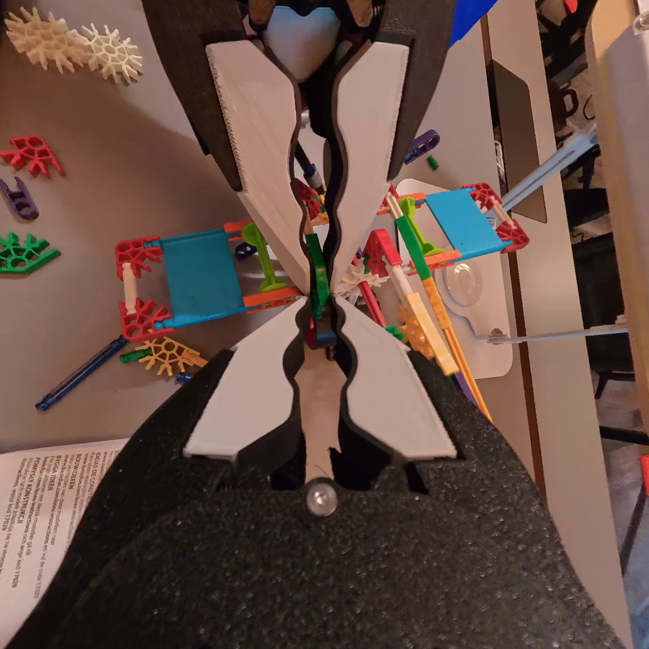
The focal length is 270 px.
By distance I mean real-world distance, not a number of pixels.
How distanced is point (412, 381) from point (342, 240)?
0.07 m

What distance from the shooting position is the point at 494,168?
15.23 inches

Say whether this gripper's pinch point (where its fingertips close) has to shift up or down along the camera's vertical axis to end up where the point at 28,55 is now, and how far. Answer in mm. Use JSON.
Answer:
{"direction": "up", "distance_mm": 153}

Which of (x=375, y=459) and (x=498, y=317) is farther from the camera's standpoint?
(x=498, y=317)

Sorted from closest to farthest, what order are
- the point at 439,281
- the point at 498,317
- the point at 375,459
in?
the point at 375,459 → the point at 439,281 → the point at 498,317

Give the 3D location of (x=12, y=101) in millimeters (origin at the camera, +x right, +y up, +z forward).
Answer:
(-192, 137, 168)

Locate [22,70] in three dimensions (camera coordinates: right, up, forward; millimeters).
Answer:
(-191, 161, 172)

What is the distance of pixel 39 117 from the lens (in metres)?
0.17

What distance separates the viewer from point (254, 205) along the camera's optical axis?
11.0 centimetres

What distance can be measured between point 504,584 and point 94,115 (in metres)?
0.30

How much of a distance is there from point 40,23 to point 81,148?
0.08 m

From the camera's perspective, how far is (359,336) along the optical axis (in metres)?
0.10

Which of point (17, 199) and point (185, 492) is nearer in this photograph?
point (185, 492)

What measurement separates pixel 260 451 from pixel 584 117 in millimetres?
3025

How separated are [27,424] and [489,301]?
419 mm

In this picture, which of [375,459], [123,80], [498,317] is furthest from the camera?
[498,317]

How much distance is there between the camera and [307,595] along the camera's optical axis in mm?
40

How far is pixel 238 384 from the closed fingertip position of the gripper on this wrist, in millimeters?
83

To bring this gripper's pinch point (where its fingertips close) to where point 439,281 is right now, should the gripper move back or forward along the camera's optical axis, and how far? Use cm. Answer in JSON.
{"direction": "forward", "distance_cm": 14.7}

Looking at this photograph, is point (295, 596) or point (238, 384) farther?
point (238, 384)

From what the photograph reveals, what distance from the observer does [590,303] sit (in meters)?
1.07

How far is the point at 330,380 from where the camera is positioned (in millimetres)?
235

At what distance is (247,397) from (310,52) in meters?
0.12

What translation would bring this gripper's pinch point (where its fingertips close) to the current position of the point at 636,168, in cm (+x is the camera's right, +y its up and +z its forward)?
(17.8, 7.5, 0.3)

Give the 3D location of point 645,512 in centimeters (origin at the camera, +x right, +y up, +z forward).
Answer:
(245.4, -144.2, 208.4)

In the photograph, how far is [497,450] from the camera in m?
0.06

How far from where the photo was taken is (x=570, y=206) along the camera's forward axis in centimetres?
162.5
